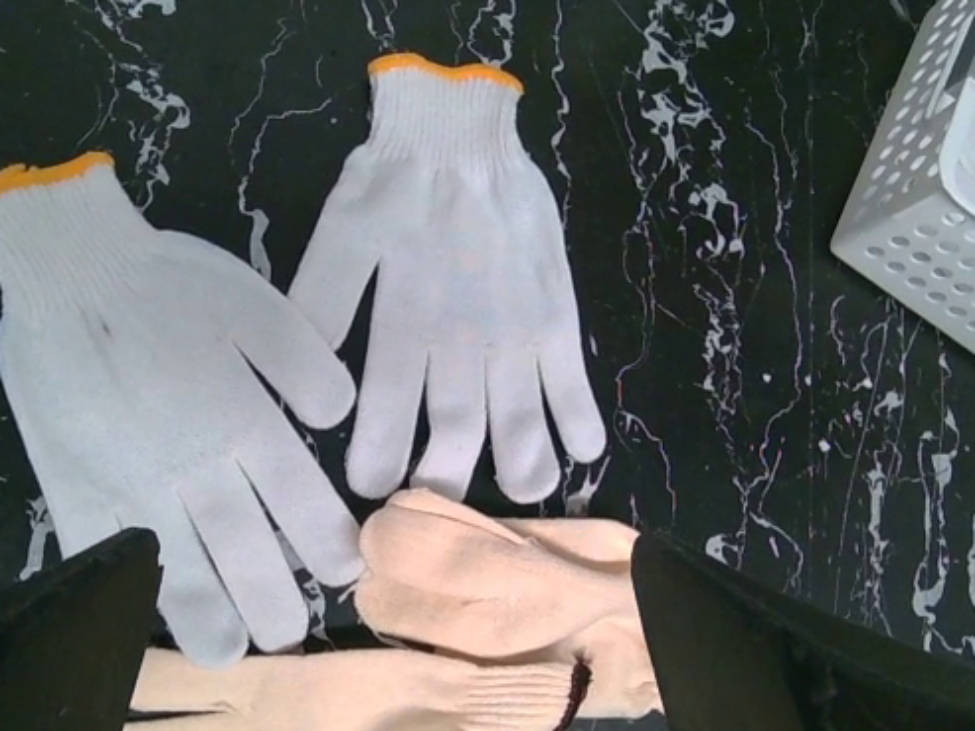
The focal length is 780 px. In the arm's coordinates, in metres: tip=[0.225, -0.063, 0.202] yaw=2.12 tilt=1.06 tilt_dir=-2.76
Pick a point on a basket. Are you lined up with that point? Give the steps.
Basket: pixel (908, 230)
Going straight down, the gripper lands at: (271, 564)
Gap right in the image ≈ 0.307 m
Gap up in the image ≈ 0.168 m
Image right, in the arm's axes = (cos(yaw), sin(yaw)) = (cos(2.12), sin(2.12)) = (-0.522, 0.853)
Image up, in the arm's axes = (-sin(yaw), cos(yaw)) = (-0.853, -0.522)
Move = gap right * image right + gap up * image up = 0.307 * (-0.522, 0.853) + 0.168 * (-0.853, -0.522) = (-0.304, 0.174) m
New position = tip + move = (0.225, -0.063) + (-0.304, 0.174) = (-0.079, 0.111) m
Distance to move = sqrt((-0.304)^2 + 0.174^2) = 0.350 m
Lined up (within 0.02 m)? 0.350 >= 0.02, so no
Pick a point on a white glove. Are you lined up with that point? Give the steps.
White glove: pixel (442, 204)
Going straight down, the gripper lands at: (271, 564)
Gap right in the image ≈ 0.074 m
Gap up in the image ≈ 0.168 m
Image right, in the arm's axes = (cos(yaw), sin(yaw)) = (cos(2.12), sin(2.12)) = (-0.522, 0.853)
Image up, in the arm's axes = (-sin(yaw), cos(yaw)) = (-0.853, -0.522)
Move = gap right * image right + gap up * image up = 0.074 * (-0.522, 0.853) + 0.168 * (-0.853, -0.522) = (-0.182, -0.025) m
New position = tip + move = (0.225, -0.063) + (-0.182, -0.025) = (0.043, -0.088) m
Distance to move = sqrt((-0.182)^2 + (-0.025)^2) = 0.184 m
Lined up (within 0.02 m)? 0.184 >= 0.02, so no
